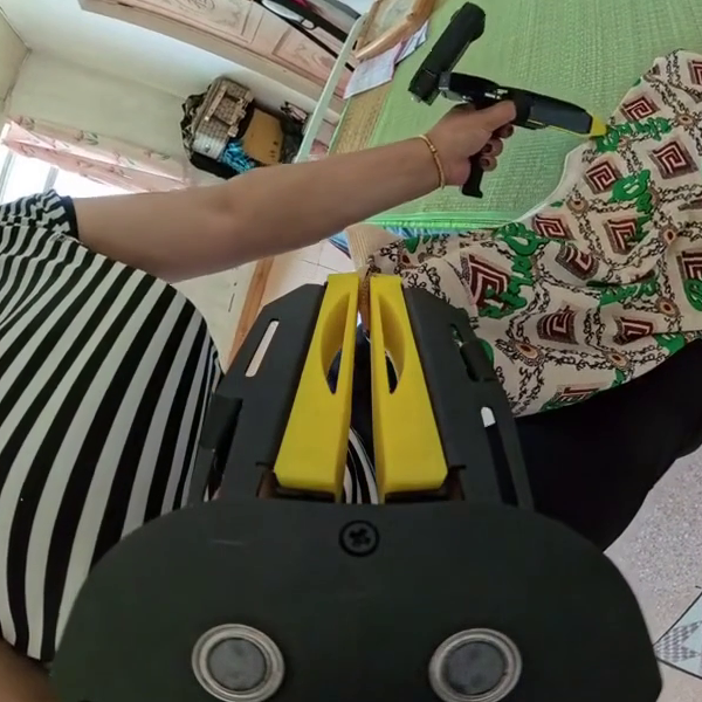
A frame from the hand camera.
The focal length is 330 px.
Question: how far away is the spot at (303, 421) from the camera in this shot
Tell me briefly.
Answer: Roughly 2.9 inches from the viewpoint.

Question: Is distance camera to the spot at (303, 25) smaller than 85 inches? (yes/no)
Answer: yes

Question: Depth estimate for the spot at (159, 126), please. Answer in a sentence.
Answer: The spot at (159, 126) sits about 82.6 inches away.

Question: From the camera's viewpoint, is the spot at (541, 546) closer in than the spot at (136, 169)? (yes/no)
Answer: yes

